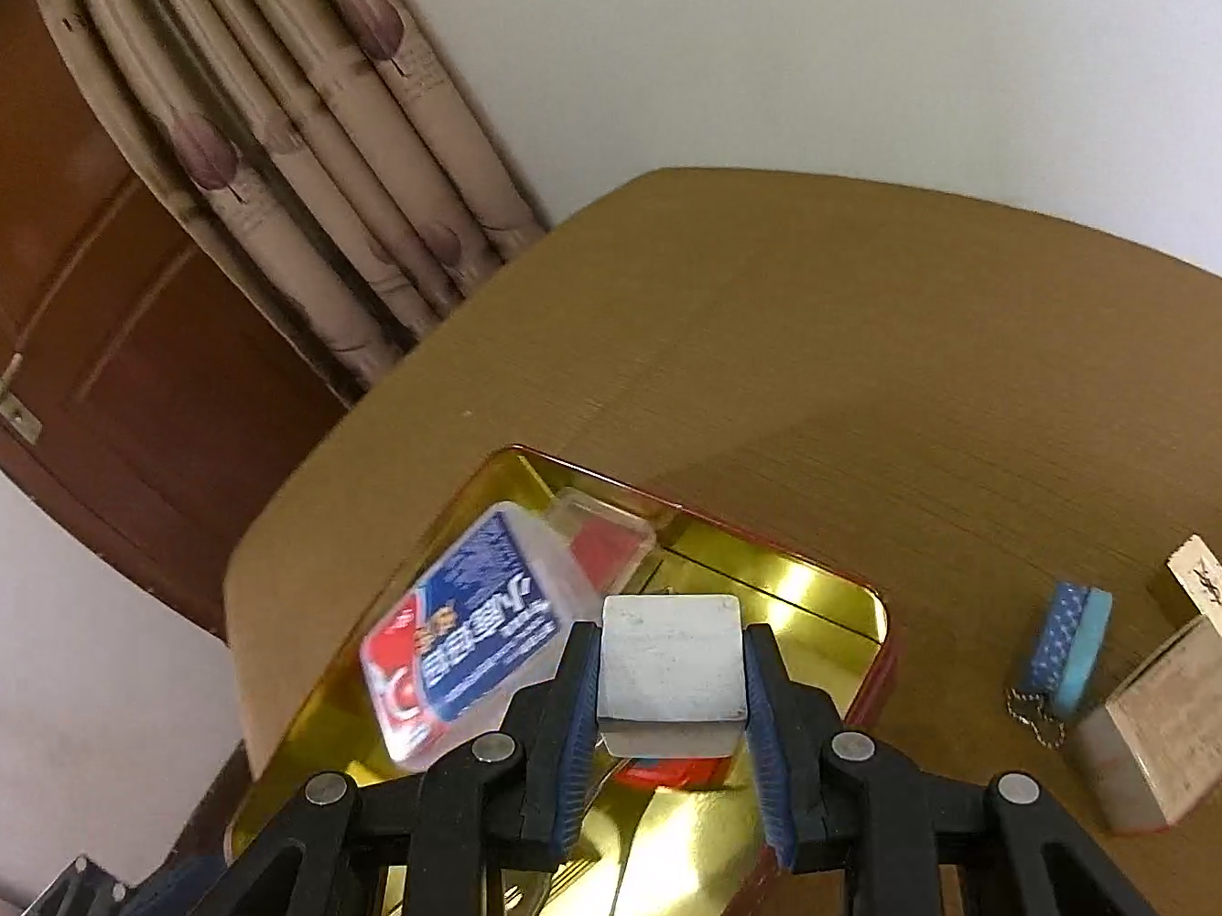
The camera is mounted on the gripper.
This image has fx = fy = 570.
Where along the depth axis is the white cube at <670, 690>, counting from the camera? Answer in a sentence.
From the lens, the white cube at <670, 690> is about 4.1 in away.
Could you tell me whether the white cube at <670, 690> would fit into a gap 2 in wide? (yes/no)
yes
